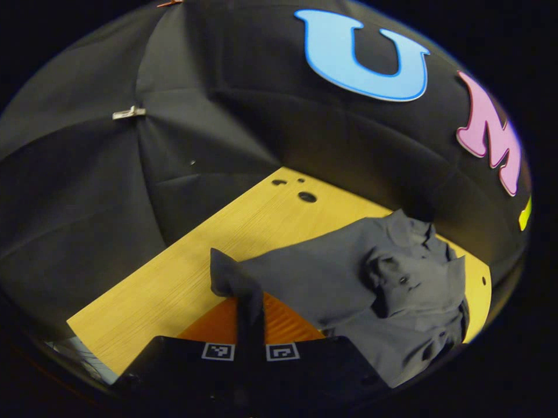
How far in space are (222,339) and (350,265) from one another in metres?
0.30

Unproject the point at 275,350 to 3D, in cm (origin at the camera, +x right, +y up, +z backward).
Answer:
(0.2, -7.4, -6.2)

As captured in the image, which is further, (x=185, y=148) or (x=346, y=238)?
(x=185, y=148)

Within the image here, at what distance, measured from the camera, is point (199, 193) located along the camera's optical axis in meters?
0.61

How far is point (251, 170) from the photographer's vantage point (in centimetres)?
63.4

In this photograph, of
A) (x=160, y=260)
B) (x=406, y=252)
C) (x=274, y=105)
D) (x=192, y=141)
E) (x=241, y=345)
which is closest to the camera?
(x=241, y=345)

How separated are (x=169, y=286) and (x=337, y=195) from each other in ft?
1.67

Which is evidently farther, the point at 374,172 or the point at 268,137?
the point at 268,137

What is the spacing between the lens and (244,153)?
593mm

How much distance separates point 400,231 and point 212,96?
719mm

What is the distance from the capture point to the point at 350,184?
0.55m

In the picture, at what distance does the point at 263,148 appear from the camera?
0.59 meters

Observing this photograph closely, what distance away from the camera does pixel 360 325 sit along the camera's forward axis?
0.697ft

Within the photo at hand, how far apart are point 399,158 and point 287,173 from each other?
368 mm

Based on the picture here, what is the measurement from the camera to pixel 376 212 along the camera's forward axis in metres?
0.51

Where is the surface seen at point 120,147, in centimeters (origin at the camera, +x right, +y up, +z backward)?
(-44.3, 21.2, -36.2)

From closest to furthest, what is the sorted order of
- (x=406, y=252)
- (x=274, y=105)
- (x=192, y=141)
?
1. (x=406, y=252)
2. (x=274, y=105)
3. (x=192, y=141)

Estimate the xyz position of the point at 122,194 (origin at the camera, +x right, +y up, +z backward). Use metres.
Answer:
(-0.478, 0.056, -0.424)

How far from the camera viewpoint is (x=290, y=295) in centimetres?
25.5

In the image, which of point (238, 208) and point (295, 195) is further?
point (295, 195)

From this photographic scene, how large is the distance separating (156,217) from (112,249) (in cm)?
21.9

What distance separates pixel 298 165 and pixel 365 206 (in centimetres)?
26.4

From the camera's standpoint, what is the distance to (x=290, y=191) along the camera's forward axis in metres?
0.52
